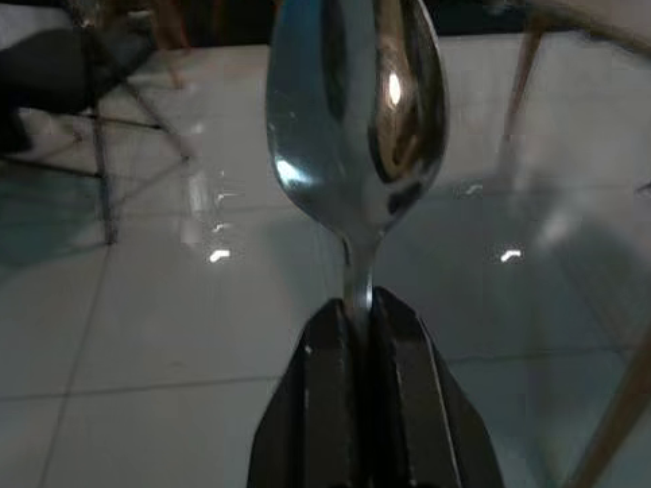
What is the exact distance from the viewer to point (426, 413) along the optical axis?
0.072 meters

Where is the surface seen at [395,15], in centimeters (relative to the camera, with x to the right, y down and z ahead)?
(1.3, -4.3, 10.7)

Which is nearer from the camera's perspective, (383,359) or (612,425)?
(383,359)

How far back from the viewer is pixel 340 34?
10.8cm

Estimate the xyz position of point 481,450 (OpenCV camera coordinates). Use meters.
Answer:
(0.020, 0.026, 0.070)

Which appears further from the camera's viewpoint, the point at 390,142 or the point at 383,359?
the point at 390,142

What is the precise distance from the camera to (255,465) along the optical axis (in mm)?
72

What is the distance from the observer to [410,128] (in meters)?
0.108

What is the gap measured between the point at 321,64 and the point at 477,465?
3.02 inches

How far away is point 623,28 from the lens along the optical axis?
56.1 cm

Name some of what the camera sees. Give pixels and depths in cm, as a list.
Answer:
- shiny metal spoon (353, 108): 10.7 cm

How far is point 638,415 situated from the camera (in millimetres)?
719

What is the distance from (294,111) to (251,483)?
71 mm

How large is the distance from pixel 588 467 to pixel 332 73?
2.757 ft

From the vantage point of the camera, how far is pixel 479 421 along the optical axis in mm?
75

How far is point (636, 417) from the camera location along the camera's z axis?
2.362 ft
